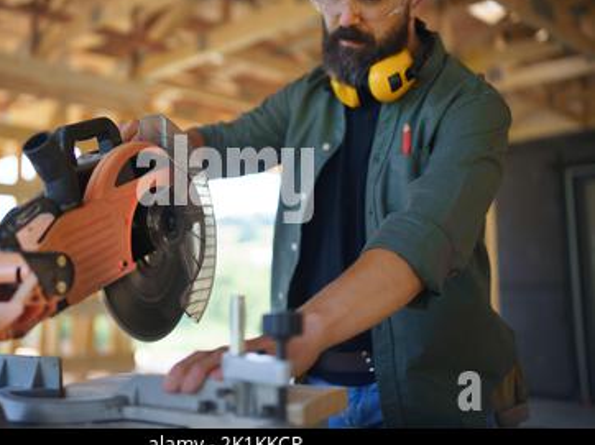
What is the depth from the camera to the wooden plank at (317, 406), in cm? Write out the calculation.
Opposite edges: (287, 405), (347, 405)
Real size parallel to the image plane: about 7.5 cm
Apparent size = 347 - 287 = 60 px
Focal length: about 680 px
Depth = focal length * real size / apparent size = 680 * 7.5 / 60 = 85.0 cm
